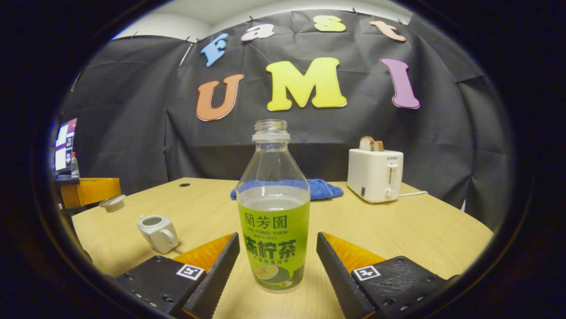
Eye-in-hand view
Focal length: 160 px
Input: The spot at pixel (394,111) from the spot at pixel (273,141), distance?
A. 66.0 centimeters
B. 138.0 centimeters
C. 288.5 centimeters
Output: A.
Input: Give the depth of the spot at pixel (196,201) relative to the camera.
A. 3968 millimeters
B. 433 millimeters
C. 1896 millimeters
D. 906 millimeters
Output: B.
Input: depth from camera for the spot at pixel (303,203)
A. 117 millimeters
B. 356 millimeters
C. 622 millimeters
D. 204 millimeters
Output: A.
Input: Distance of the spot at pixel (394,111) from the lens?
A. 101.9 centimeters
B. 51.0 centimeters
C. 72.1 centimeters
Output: B.
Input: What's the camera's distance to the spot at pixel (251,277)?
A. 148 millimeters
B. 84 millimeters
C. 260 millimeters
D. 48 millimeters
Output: A.
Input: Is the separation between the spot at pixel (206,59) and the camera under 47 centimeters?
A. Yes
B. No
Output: B.
